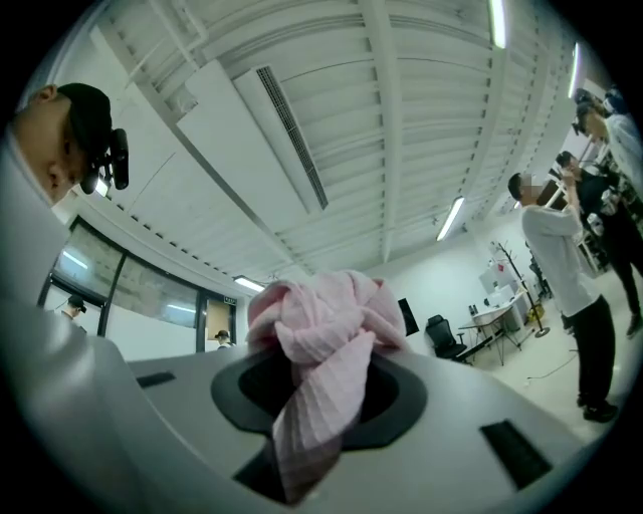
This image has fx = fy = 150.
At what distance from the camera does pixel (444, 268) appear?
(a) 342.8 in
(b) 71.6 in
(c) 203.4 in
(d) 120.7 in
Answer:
(d) 120.7 in
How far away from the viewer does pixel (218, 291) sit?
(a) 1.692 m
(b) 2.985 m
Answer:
(b) 2.985 m
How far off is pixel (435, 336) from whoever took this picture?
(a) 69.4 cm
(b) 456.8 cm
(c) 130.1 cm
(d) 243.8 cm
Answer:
(d) 243.8 cm
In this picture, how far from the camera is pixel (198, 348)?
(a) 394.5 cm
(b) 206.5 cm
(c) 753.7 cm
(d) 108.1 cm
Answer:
(b) 206.5 cm
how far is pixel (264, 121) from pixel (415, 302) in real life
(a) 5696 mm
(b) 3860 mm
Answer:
(b) 3860 mm
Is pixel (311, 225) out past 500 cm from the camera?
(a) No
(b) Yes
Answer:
(a) No
